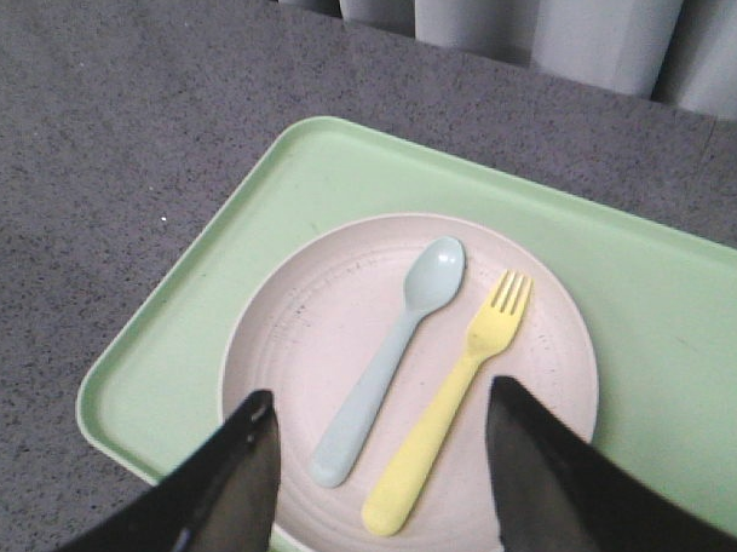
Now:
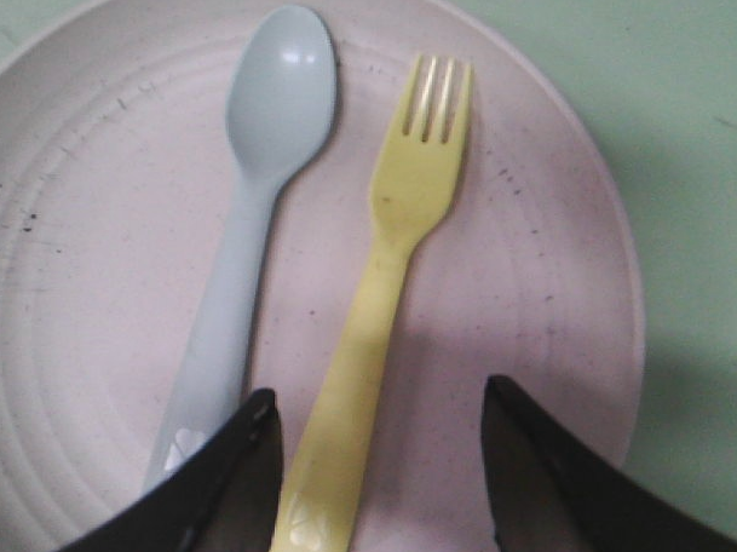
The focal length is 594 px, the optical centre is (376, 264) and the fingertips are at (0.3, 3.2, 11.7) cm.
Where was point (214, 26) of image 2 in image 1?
[410, 239]
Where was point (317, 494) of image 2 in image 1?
[402, 473]
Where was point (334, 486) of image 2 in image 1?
[412, 471]
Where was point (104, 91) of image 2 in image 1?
[351, 258]
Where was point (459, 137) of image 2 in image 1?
[519, 313]
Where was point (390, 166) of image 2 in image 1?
[480, 320]
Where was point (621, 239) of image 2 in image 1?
[591, 375]
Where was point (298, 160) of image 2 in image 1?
[434, 306]
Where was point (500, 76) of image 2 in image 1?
[545, 288]
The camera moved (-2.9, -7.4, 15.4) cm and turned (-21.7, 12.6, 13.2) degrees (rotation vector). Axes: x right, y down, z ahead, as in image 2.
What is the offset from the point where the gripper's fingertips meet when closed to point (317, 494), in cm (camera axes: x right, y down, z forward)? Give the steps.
Match in image 1: (402, 473)
Lens distortion: small
Without the rotation = (402, 473) rotated by (21.7, -12.6, -13.2) degrees = (292, 246)
Parallax in y = 246 − 494 = -248 px
Pixels from centre = 246 − 264 = -18 px
Depth = (focal length × move down − pixels from centre × move ahead) / parallax = (594 × (-7.4) − (-18) × 15.4) / (-248) = (-4395.6 − (-277.2)) / (-248) = -4118.4 / (-248) = 16.6 cm
Right of the camera = (x − centre x) × depth / focal length = (317 − 376) × 16.6 / 594 = -1.6 cm
Down from the camera = (y − centre y) × depth / focal length = (494 − 264) × 16.6 / 594 = 6.4 cm
From the fingertips = (right, down, depth) − fingertips = (-1.6, 6.4, 16.6) − (0.3, 3.2, 11.7) = (-1.9, 3.2, 4.9) cm
Would the fingertips close on that exact spot? no
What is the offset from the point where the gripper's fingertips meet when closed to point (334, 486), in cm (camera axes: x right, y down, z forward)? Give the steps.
Match in image 1: (412, 471)
Lens distortion: small
Without the rotation = (412, 471) rotated by (21.7, -12.6, -13.2) degrees = (301, 242)
Parallax in y = 242 − 486 = -244 px
Pixels from centre = 242 − 264 = -22 px
Depth = (focal length × move down − pixels from centre × move ahead) / parallax = (594 × (-7.4) − (-22) × 15.4) / (-244) = (-4395.6 − (-338.8)) / (-244) = -4056.8 / (-244) = 16.6 cm
Right of the camera = (x − centre x) × depth / focal length = (334 − 376) × 16.6 / 594 = -1.2 cm
Down from the camera = (y − centre y) × depth / focal length = (486 − 264) × 16.6 / 594 = 6.2 cm
From the fingertips = (right, down, depth) − fingertips = (-1.2, 6.2, 16.6) − (0.3, 3.2, 11.7) = (-1.5, 3.0, 4.9) cm
Would the fingertips close on that exact spot? no
